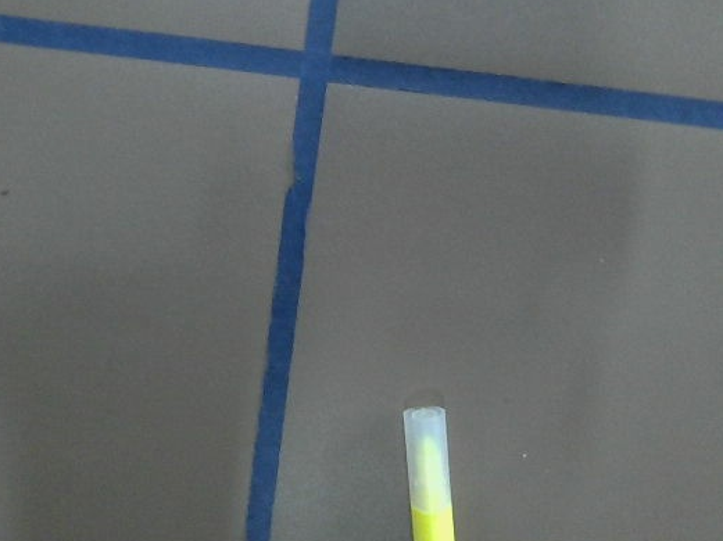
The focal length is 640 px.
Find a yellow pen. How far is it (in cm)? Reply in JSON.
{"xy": [425, 422], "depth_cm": 24.4}
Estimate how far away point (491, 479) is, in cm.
25.1
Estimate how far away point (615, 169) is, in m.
0.242
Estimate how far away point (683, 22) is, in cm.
23.8
